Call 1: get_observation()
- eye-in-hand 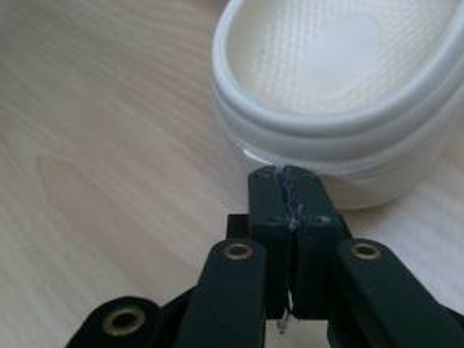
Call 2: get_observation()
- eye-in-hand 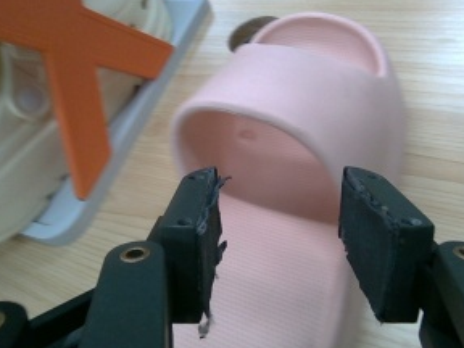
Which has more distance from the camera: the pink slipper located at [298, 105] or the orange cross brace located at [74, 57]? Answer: the orange cross brace
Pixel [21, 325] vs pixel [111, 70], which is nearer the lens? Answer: pixel [21, 325]
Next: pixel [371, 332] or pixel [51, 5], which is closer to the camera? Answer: pixel [371, 332]
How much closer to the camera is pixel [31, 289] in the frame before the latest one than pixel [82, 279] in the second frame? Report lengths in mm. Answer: 44 mm
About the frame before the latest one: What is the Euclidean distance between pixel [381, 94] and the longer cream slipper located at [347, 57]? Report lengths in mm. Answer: about 22 mm
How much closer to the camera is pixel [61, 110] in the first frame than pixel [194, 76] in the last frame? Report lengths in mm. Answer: 69 mm
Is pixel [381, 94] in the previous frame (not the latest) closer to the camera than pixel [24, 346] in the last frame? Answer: no
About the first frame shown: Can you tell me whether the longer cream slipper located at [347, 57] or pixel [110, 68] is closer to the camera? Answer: the longer cream slipper located at [347, 57]
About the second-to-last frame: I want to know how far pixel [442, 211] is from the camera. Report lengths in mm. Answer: about 133 mm
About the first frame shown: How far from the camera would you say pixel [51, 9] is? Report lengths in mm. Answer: about 264 mm
